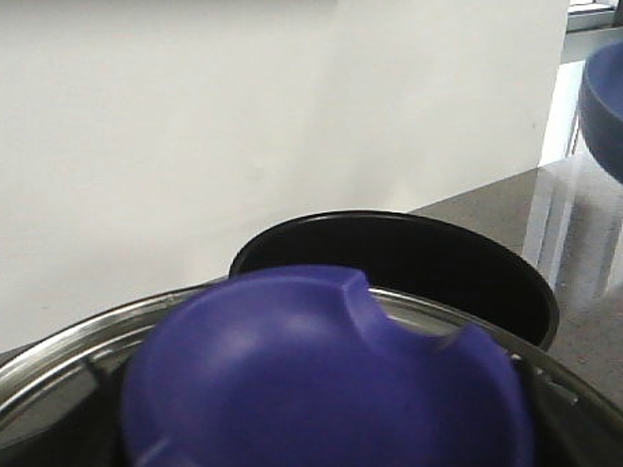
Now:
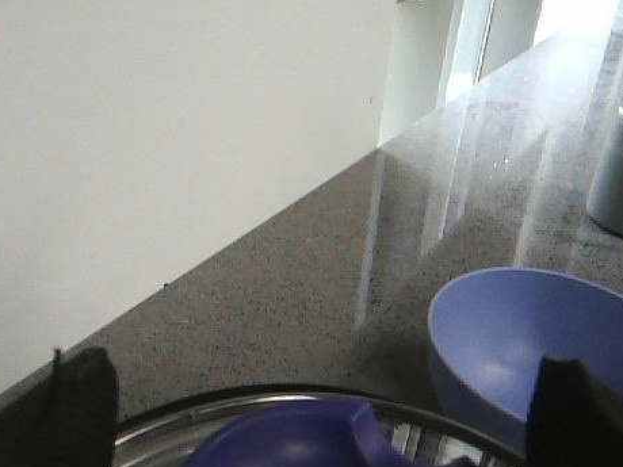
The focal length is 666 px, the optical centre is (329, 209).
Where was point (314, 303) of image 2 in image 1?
hidden
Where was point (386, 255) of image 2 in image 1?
[526, 235]
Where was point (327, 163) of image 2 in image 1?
[491, 170]
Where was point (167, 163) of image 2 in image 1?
[370, 144]
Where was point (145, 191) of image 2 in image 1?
[354, 160]
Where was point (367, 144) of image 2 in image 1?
[530, 161]
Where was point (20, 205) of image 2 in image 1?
[285, 152]
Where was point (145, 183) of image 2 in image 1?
[355, 155]
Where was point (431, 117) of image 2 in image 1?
hidden
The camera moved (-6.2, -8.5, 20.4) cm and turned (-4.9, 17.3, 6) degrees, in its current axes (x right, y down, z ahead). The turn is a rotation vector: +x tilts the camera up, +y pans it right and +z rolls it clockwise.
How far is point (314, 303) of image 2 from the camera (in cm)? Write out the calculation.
Match in image 1: hidden, so can't triangulate
Depth ≈ 49.4 cm
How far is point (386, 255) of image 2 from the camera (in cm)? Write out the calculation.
Match in image 1: (526, 235)
Lens distortion: small
Without the rotation = (526, 235) rotated by (4.9, -17.3, -6) degrees = (318, 168)
Shift in y = 168 - 255 = -87 px
Pixels from centre = 168 - 209 = -41 px
Depth = (focal length · move down - pixels from centre · move ahead) / shift = (666 · (-8.5) - (-41) · 20.4) / (-87) = (-5661 - (-836.4)) / (-87) = -4824.6 / (-87) = 55.5 cm
